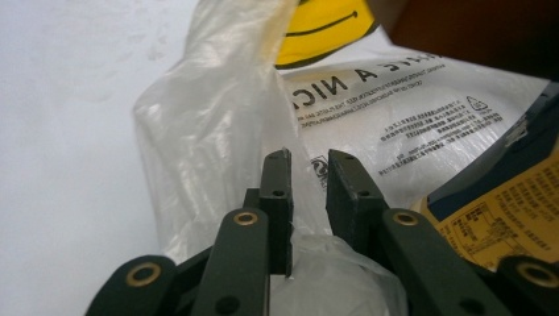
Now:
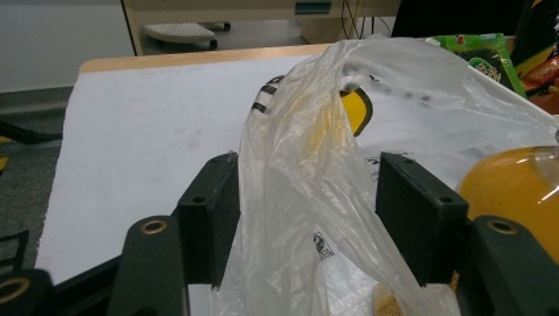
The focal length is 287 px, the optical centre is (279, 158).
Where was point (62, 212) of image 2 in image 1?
out of view
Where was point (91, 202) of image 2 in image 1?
[13, 127]
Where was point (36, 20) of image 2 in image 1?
out of view
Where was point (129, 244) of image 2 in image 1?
on the gripper
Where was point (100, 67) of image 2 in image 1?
out of view
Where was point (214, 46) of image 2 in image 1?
out of view
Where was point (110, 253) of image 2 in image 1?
[39, 190]
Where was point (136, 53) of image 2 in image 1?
out of view
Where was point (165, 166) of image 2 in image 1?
[117, 81]
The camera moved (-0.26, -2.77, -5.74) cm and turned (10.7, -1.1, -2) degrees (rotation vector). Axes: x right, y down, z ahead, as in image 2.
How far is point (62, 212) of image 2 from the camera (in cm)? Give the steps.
Same point in image 1: out of view, so can't triangulate
Depth ≈ 22.3 cm
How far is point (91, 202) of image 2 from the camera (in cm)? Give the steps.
Same point in image 1: (13, 127)
Lens distortion: small
Without the rotation = (13, 127) rotated by (-10.7, 1.1, 2) degrees = (25, 172)
Disparity in x = 25 - 91 = -66 px
Pixels from centre = 25 - 279 = -254 px
Depth = (focal length * move right - pixels from centre * move ahead) / disparity = (287 * (-0.26) - (-254) * (-5.74)) / (-66) = (-74.62 - 1457.96) / (-66) = -1532.58 / (-66) = 23.2 cm
